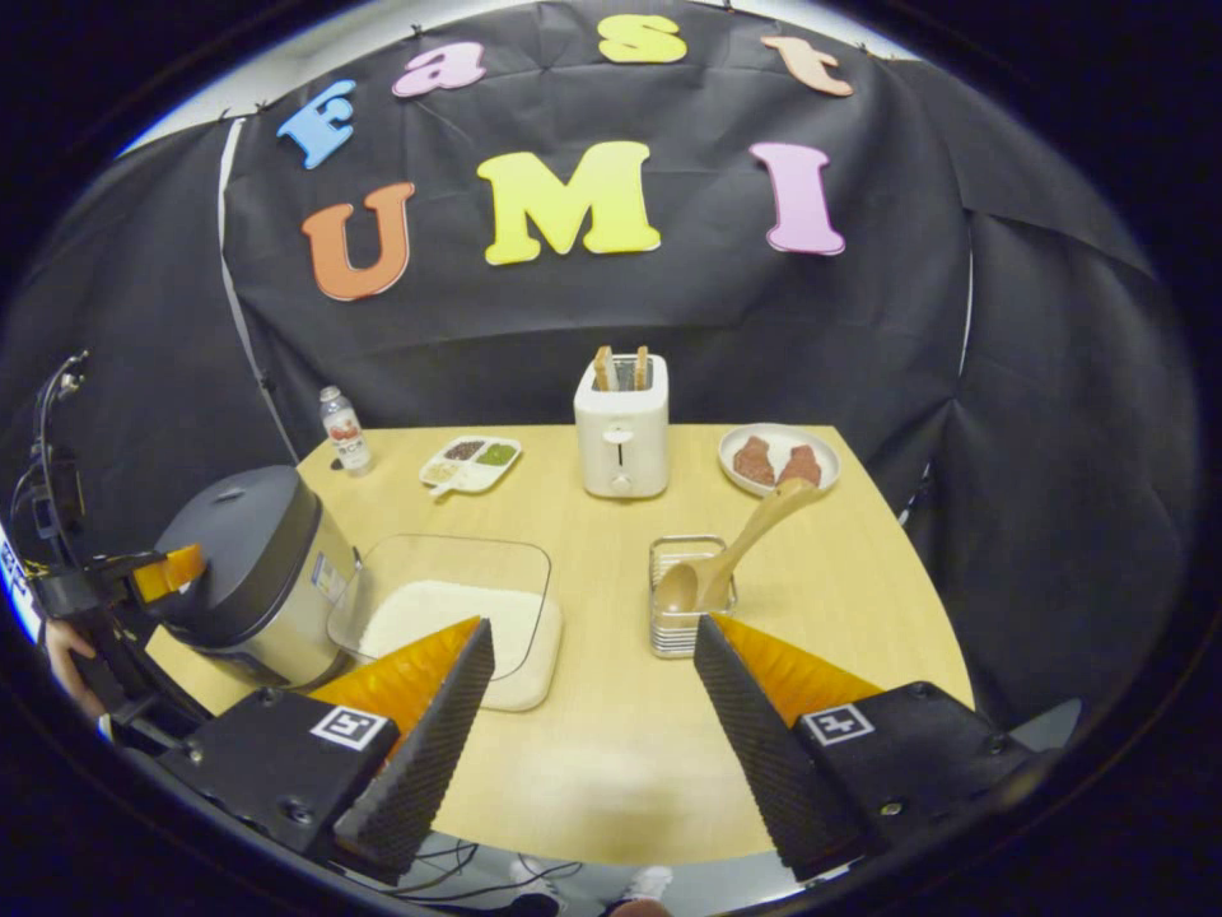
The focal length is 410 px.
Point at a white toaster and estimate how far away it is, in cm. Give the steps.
Location: (618, 415)
Edges: (577, 426), (667, 426)
Span in pixels = 667 - 577 = 90 px
Actual span ~ 12.0 cm
Depth = focal length * actual span / span in pixels = 410 * 12.0 / 90 = 54.7 cm
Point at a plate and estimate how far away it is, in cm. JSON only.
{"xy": [782, 437], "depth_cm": 68.2}
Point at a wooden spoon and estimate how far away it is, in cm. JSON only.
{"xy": [691, 590], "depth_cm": 35.0}
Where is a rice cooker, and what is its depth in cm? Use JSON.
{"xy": [261, 552], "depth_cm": 26.9}
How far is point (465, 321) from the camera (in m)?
0.834
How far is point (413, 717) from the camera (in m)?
0.077
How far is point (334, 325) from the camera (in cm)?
80.2
